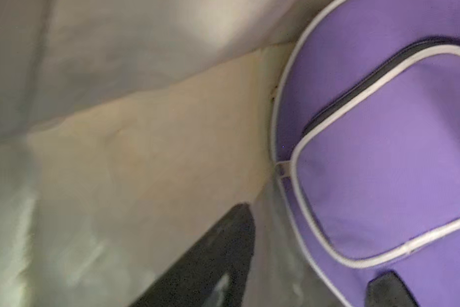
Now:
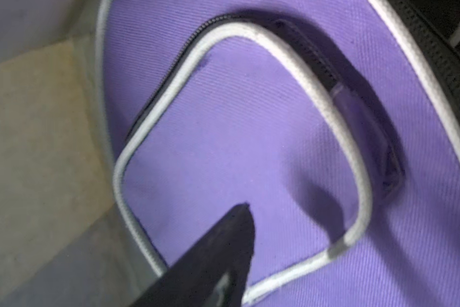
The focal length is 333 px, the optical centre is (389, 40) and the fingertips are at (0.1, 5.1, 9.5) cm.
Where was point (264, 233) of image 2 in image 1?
[432, 197]
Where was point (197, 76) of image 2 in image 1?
[398, 79]
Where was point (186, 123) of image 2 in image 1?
[374, 112]
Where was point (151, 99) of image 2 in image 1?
[346, 93]
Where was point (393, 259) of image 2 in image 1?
out of view
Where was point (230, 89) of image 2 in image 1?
[428, 88]
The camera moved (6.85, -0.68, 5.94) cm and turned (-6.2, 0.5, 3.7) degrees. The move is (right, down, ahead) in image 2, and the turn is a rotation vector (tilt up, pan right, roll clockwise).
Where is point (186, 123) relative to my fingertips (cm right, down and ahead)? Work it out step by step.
Same point in image 1: (374, 112)
Lens distortion: small
Without the rotation = (374, 112) rotated by (6.2, -0.5, -3.7) degrees = (375, 76)
Shift in x = 375 - 186 = 189 px
Pixels from centre = 375 - 389 = -14 px
Depth = (focal length * move right - pixels from centre * move ahead) / shift = (333 * 6.85 - (-14) * 5.94) / 189 = (2281.05 - (-83.16)) / 189 = 2364.21 / 189 = 12.5 cm
Right of the camera ≈ -7.7 cm
Down from the camera ≈ 2.9 cm
From the fingertips = (right, down, depth) - fingertips = (-7.7, 2.9, 12.5) - (0.1, 5.1, 9.5) = (-7.8, -2.2, 3.0) cm
Between the fingers? no
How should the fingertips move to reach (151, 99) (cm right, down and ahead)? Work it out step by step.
Same point in image 1: (346, 93)
Lens distortion: small
Without the rotation = (346, 93) rotated by (6.2, -0.5, -3.7) degrees = (346, 59)
Shift in x = 346 - 151 = 195 px
Pixels from centre = 346 - 389 = -43 px
Depth = (focal length * move right - pixels from centre * move ahead) / shift = (333 * 6.85 - (-43) * 5.94) / 195 = (2281.05 - (-255.42)) / 195 = 2536.47 / 195 = 13.0 cm
Right of the camera ≈ -9.3 cm
Down from the camera ≈ 2.1 cm
From the fingertips = (right, down, depth) - fingertips = (-9.3, 2.1, 13.0) - (0.1, 5.1, 9.5) = (-9.4, -3.0, 3.5) cm
Between the fingers? no
